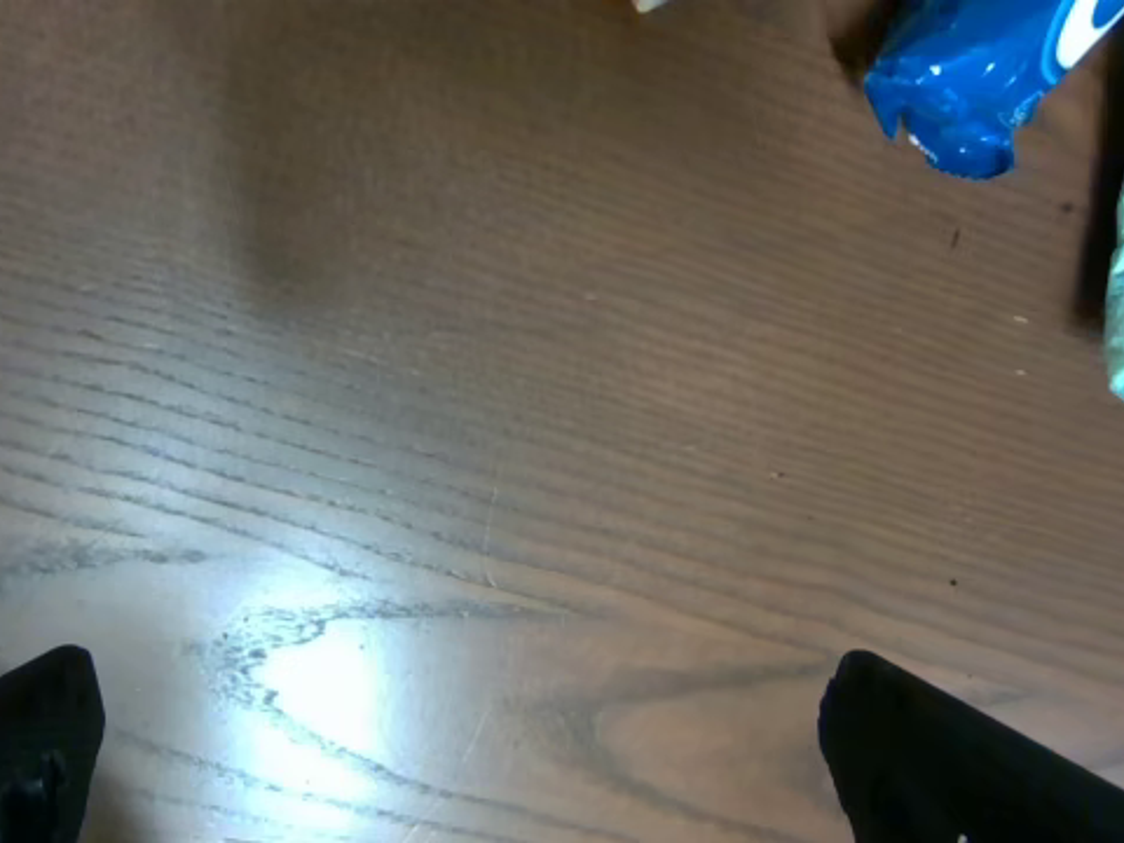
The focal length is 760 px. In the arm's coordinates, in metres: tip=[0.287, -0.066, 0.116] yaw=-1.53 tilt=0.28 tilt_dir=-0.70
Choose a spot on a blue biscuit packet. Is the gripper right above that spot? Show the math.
Blue biscuit packet: at (975, 57)
Where the gripper would land: (368, 430)
Error right in the image ≈ 0.145 m
Error up in the image ≈ 0.098 m
Image right, in the arm's axes = (cos(yaw), sin(yaw)) = (cos(-1.53), sin(-1.53)) = (0.041, -0.999)
Image up, in the arm's axes = (-sin(yaw), cos(yaw)) = (0.999, 0.041)
Move = error right × image right + error up × image up = 0.145 × (0.041, -0.999) + 0.098 × (0.999, 0.041) = (0.104, -0.141) m
New position = tip + move = (0.287, -0.066) + (0.104, -0.141) = (0.391, -0.207) m
Length of the move = √(0.104² + (-0.141)²) = 0.175 m
Lined up (within 0.02 m)? 0.175 ≥ 0.02, so no
